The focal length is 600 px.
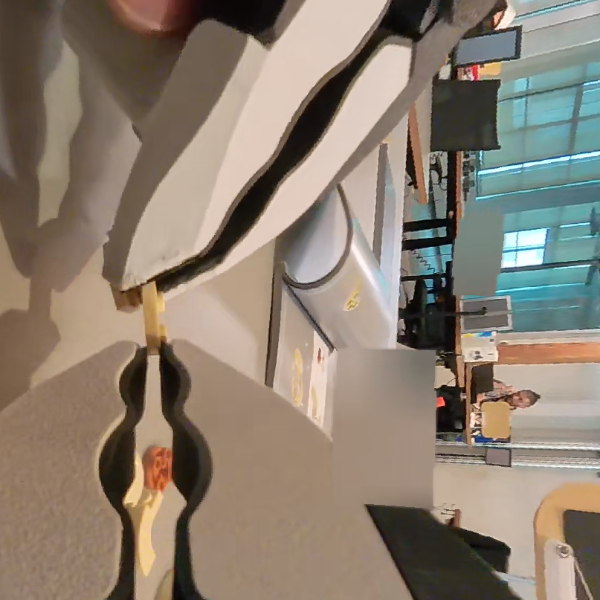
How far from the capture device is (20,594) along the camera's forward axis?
60 millimetres

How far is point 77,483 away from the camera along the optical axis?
79 millimetres

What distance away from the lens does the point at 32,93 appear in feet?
0.493

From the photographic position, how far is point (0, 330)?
12.9 cm

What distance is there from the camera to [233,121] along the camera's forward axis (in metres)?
0.119

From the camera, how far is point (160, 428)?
201mm

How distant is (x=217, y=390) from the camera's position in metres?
0.107

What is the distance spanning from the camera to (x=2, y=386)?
12.8cm

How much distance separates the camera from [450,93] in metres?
3.442
